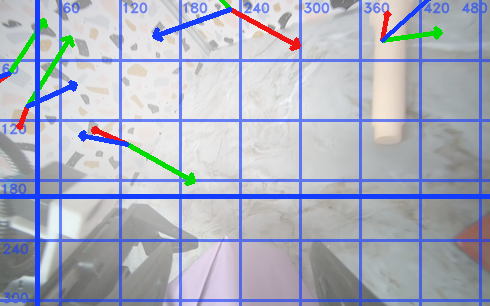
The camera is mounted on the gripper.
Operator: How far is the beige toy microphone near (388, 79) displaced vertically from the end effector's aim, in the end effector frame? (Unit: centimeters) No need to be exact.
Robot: In the wrist camera image, the vertical offset of the beige toy microphone near (388, 79) from the gripper's pointing line is 7 cm up.
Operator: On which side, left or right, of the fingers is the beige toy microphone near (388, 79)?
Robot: With the gripper as reference, the beige toy microphone near (388, 79) sits to the right.
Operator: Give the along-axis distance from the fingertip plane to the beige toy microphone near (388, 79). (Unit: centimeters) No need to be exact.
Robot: Along the tool axis, the beige toy microphone near (388, 79) sits beyond the tool tip by 17 cm.
